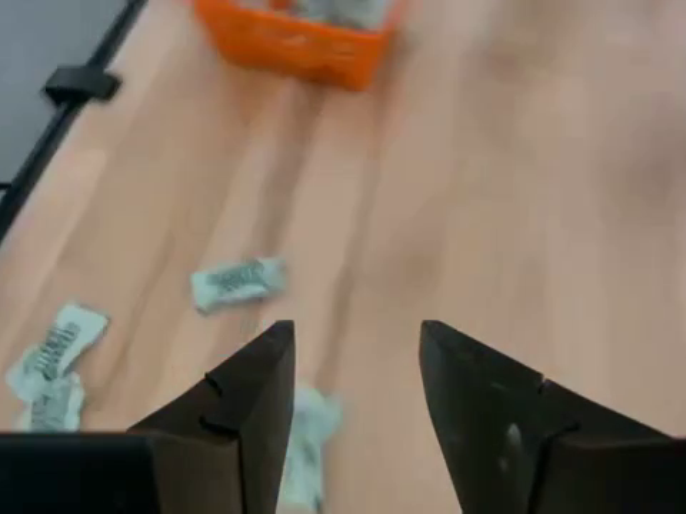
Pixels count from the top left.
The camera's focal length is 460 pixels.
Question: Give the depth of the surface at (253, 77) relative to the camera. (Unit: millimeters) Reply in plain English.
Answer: The camera sees the surface at (253, 77) at a depth of 358 mm.

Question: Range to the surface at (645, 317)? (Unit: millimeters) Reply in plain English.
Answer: The photo places the surface at (645, 317) at a depth of 268 mm.

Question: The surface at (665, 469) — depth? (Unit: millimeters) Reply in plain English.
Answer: The photo places the surface at (665, 469) at a depth of 43 mm.

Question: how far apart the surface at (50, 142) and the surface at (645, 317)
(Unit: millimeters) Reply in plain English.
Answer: The straight-line distance between the surface at (50, 142) and the surface at (645, 317) is 408 mm.

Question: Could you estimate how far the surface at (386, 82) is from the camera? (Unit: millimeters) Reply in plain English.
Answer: From the lens, the surface at (386, 82) is about 355 mm away.

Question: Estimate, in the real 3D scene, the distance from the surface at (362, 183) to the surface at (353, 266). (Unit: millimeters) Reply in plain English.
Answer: A string stretched from the surface at (362, 183) to the surface at (353, 266) would measure 62 mm.

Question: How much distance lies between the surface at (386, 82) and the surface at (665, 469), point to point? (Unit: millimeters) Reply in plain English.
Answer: The surface at (386, 82) and the surface at (665, 469) are 347 mm apart.

